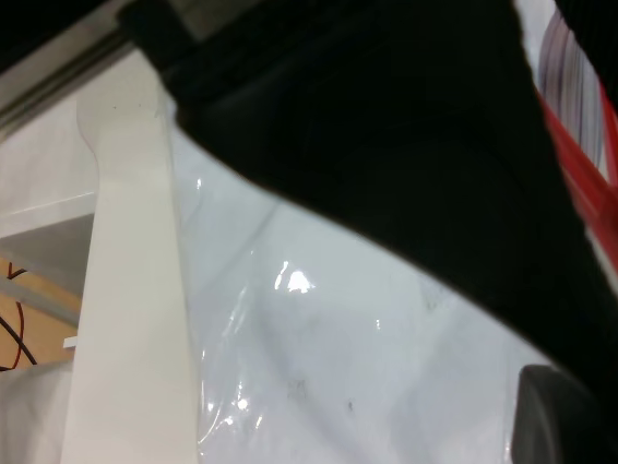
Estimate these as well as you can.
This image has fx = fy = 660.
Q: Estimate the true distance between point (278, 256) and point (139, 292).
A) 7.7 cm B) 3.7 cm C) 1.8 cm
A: A
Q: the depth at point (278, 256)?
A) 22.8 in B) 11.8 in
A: B
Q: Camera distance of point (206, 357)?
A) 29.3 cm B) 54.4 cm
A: A
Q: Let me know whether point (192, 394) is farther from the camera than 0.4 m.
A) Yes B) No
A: B
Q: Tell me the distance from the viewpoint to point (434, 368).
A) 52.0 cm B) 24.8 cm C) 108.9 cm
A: B
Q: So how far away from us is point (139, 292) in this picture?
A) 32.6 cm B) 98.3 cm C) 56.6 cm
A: A
